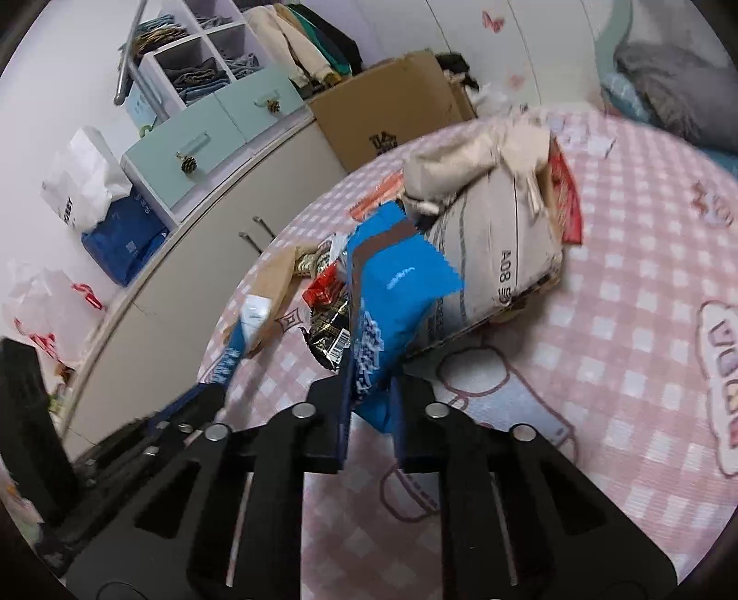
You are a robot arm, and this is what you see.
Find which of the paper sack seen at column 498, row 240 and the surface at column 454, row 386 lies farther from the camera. surface at column 454, row 386
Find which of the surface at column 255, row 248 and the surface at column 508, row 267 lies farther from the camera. surface at column 255, row 248
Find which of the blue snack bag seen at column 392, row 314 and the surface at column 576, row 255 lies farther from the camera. surface at column 576, row 255
